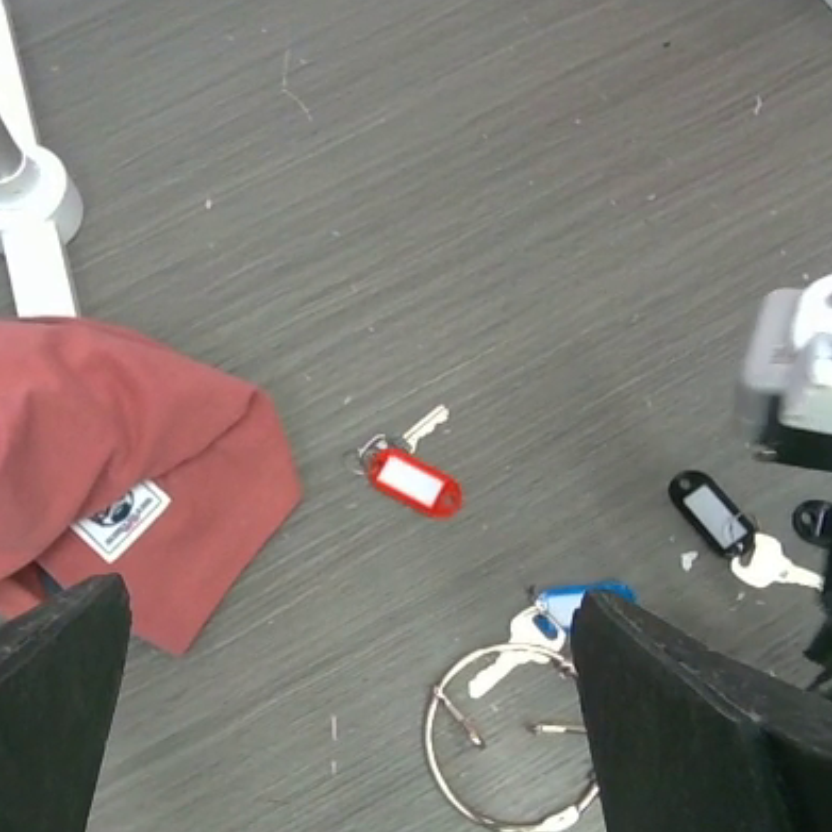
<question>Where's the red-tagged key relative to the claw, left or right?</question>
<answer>Right, I think.</answer>
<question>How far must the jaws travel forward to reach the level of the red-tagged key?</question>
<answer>Close to 18.8 centimetres.</answer>
